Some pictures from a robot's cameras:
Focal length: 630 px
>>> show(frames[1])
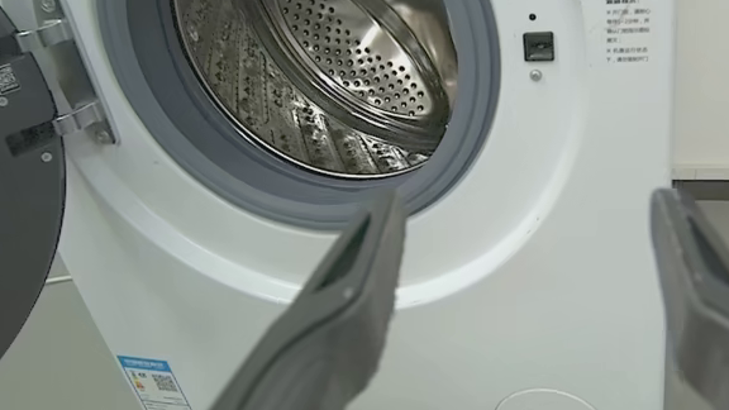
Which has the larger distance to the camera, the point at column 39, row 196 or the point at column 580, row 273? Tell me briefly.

I'd go with the point at column 39, row 196.

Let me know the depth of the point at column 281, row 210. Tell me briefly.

615 mm, roughly.

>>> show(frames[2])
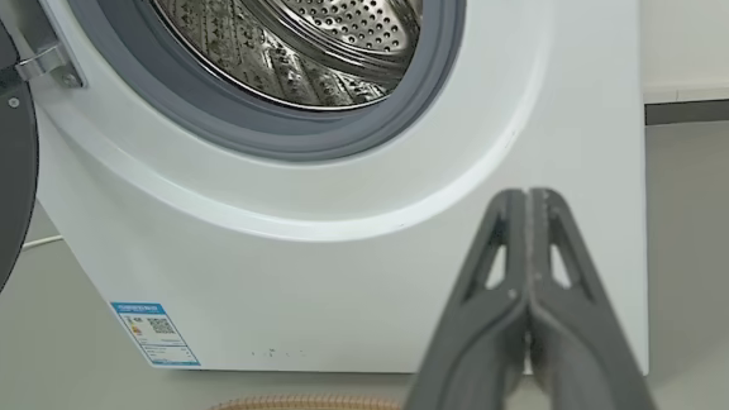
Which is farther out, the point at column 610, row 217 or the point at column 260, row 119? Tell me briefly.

The point at column 260, row 119 is further away.

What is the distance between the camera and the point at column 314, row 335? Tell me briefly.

The depth is 735 mm.

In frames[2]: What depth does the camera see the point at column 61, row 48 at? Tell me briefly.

615 mm or so.

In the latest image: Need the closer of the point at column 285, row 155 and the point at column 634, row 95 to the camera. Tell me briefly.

The point at column 634, row 95 is closest.

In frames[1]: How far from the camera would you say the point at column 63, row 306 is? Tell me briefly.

It's roughly 1206 mm from the lens.

